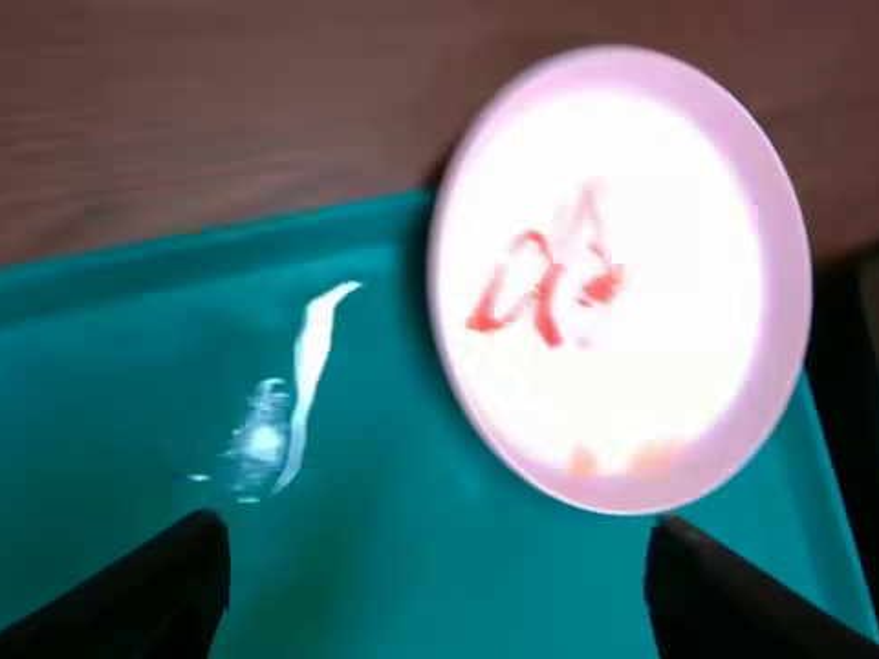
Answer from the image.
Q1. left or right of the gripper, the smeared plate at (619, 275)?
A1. Right.

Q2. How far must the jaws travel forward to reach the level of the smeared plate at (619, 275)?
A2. 180 mm.

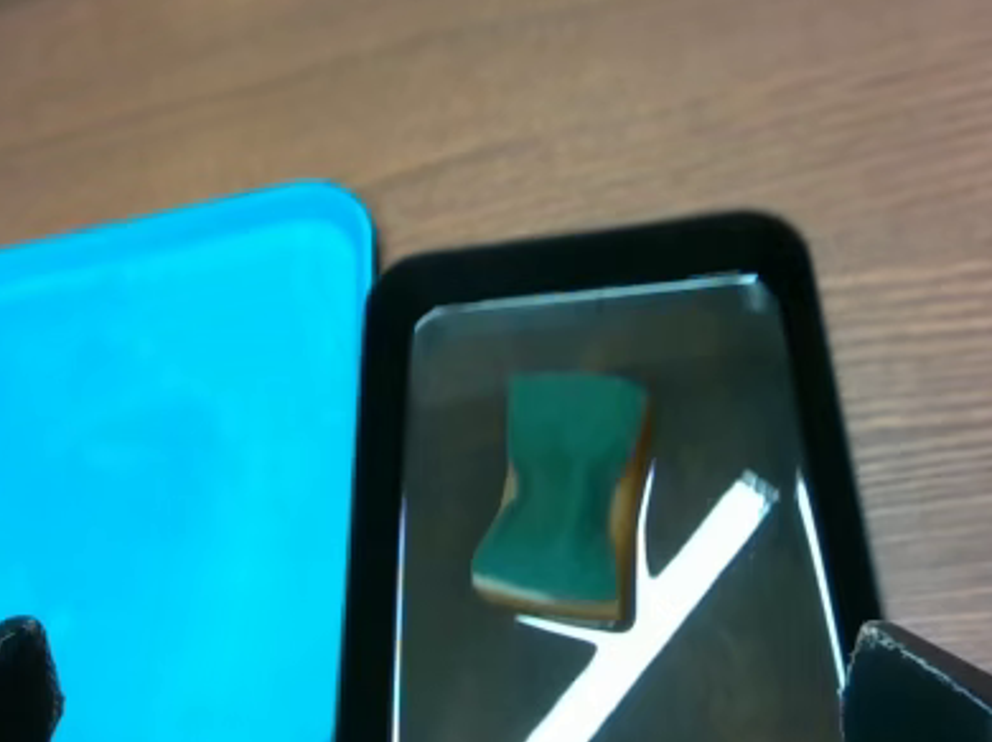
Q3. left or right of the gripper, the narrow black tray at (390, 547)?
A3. Left.

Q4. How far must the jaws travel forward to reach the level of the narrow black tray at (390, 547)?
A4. 214 mm.

